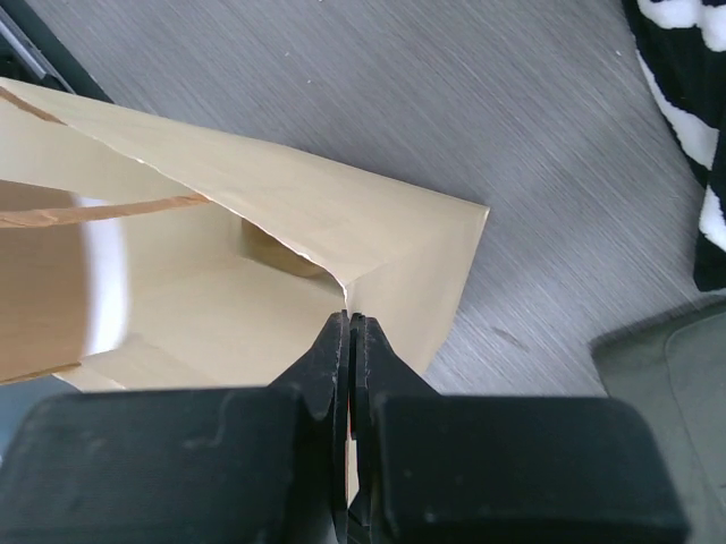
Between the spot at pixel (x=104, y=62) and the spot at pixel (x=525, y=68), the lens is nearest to the spot at pixel (x=525, y=68).
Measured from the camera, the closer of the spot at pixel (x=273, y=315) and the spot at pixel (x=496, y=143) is the spot at pixel (x=273, y=315).
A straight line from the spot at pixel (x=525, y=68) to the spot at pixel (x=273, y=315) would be 293 millimeters long.
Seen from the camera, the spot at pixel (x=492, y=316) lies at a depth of 418 millimeters.
